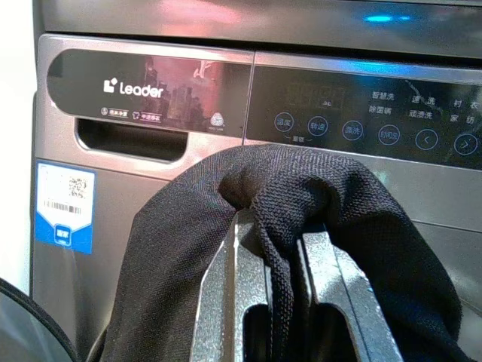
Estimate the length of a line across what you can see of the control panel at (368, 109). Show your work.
Actual size ≈ 5.3 cm
Endpoints: (363, 153), (372, 75)
Apparent size = sqrt((372 - 363)^2 + (153 - 75)^2) = 79 px
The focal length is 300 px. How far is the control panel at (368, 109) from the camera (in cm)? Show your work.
Distance = focal length * actual size / apparent size = 300 * 5.3 / 79 = 20.1 cm
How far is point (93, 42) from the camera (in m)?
0.246
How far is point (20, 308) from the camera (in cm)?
23.9
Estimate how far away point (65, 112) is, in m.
0.257
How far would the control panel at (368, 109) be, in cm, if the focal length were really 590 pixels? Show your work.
Distance = focal length * actual size / apparent size = 590 * 5.3 / 79 = 39.6 cm
